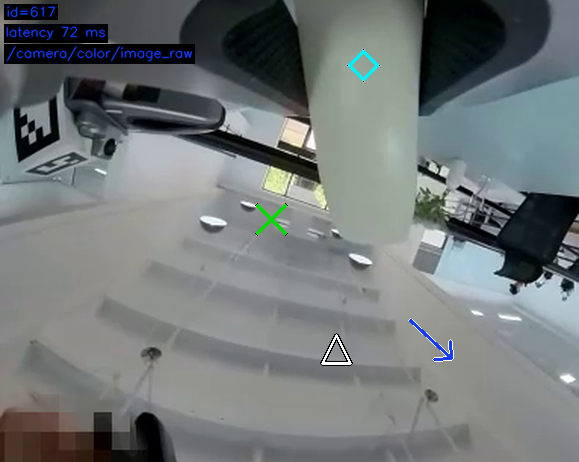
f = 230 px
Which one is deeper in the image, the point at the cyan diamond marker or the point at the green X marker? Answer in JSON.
{"result": "point at the green X marker"}
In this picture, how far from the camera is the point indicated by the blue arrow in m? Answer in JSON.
{"result_m": 2.75}
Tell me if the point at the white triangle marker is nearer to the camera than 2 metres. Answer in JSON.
{"result": false}
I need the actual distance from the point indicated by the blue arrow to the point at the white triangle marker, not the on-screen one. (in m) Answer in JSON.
{"result_m": 1.97}
